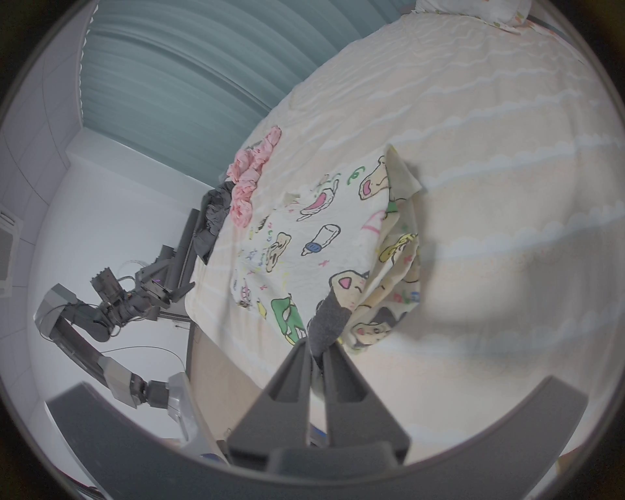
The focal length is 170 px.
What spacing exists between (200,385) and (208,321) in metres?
2.113

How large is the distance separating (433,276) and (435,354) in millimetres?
63

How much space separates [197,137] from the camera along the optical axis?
144.8cm

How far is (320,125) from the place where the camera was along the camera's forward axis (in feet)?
1.138

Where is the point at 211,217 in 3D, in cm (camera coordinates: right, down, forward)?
(-46.5, -15.1, 69.9)

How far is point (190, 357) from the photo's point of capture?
1976mm

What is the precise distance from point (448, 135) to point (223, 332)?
556mm

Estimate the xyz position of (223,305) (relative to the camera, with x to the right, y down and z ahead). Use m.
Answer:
(-0.241, 0.148, 0.413)

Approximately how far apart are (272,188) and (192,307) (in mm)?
711

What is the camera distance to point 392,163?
0.129 meters

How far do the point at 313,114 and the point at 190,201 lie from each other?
2.526 m

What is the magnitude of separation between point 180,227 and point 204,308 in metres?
2.227

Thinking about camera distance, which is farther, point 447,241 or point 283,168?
point 283,168

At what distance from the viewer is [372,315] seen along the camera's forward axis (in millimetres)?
132

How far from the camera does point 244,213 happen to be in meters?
0.485

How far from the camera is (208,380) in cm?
141.1

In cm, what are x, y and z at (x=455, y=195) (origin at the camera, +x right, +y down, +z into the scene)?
(13.3, -5.1, 12.3)

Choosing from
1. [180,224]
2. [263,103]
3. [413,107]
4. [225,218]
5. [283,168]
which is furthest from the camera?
[180,224]

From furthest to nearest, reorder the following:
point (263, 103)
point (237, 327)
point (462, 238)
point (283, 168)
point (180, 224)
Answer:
point (180, 224), point (263, 103), point (283, 168), point (237, 327), point (462, 238)

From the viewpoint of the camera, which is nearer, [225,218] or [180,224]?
[225,218]

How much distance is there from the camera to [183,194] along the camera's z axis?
2042mm

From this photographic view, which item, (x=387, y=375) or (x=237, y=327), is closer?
(x=387, y=375)

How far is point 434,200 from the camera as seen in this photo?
137 mm
